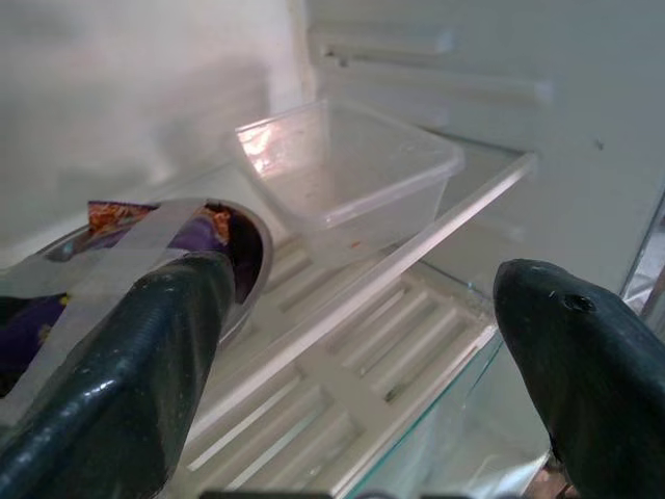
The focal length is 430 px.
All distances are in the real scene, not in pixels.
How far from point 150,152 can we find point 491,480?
21.27 inches

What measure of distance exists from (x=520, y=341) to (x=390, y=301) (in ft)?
1.115

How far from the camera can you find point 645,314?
1.140 ft

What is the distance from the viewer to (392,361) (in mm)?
377

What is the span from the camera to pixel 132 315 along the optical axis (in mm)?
66

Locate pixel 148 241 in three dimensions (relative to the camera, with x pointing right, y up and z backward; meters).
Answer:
(-0.098, 0.004, -0.219)

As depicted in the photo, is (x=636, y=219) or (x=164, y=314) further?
(x=636, y=219)

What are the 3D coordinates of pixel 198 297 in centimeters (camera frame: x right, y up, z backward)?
(-2.6, -0.9, -8.0)

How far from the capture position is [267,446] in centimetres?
33.1

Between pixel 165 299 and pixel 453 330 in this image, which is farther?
pixel 453 330

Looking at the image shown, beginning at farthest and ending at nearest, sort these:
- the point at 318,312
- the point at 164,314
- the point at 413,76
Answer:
the point at 413,76, the point at 318,312, the point at 164,314

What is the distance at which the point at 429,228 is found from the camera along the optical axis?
0.817 feet

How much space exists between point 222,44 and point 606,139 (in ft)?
1.072

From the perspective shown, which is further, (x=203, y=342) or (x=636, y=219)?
(x=636, y=219)

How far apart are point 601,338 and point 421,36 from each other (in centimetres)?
34.4

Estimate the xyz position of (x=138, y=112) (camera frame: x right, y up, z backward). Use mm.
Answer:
(-168, 116, -356)

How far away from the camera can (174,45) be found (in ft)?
1.160

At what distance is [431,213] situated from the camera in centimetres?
24.4

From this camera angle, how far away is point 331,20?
412mm

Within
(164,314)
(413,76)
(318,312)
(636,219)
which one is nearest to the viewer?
(164,314)

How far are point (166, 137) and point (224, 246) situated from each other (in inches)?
7.86

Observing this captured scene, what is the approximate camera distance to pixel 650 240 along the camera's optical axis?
308 millimetres

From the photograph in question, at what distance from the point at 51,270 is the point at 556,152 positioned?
1.127 ft
